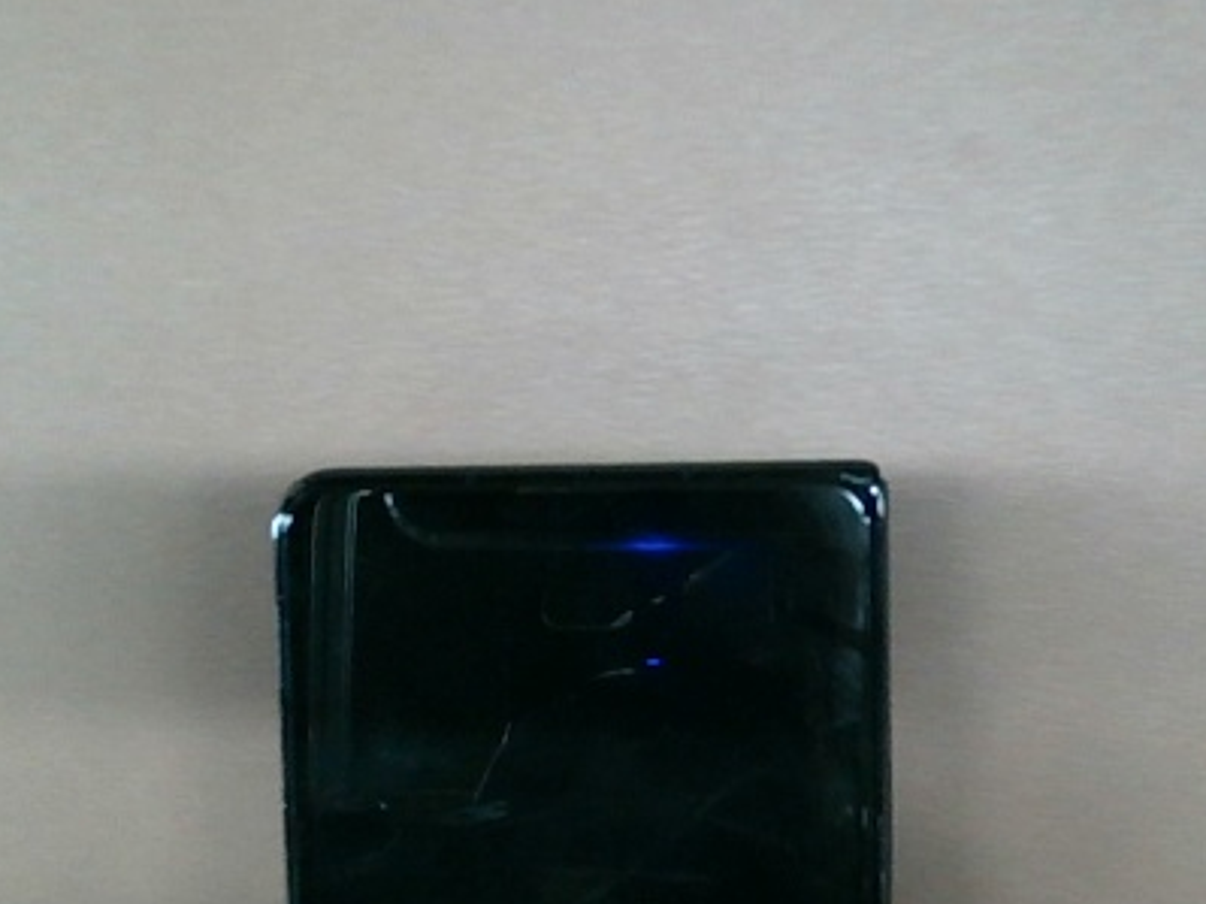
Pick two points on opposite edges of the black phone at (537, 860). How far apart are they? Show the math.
True size: about 6.7 cm
Endpoints: (290, 864), (885, 855)
Size in the image = sqrt((885 - 290)^2 + (864 - 855)^2) = 595 px
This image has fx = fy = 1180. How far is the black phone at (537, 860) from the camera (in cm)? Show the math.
Depth = focal length * true size / size in the image = 1180 * 6.7 / 595 = 13.3 cm
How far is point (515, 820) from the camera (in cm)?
13.0
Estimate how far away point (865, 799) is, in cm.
13.0
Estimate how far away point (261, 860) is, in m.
0.148
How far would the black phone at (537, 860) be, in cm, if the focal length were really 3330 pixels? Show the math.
Depth = focal length * true size / size in the image = 3330 * 6.7 / 595 = 37.5 cm
